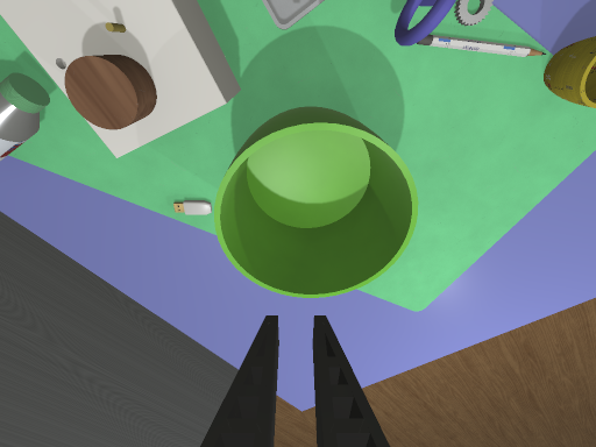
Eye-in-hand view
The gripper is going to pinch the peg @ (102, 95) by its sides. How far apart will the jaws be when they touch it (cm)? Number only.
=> 4.2
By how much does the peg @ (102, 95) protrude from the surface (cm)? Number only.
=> 3.1
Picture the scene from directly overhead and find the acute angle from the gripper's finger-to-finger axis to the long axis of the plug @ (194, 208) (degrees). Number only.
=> 2
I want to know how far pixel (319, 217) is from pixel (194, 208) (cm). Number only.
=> 14.9
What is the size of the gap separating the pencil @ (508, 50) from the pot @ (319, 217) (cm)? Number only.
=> 8.3
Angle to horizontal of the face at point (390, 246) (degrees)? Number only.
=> 89
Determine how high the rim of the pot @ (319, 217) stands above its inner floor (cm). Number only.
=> 10.6
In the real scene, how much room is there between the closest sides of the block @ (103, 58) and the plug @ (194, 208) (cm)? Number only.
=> 7.8
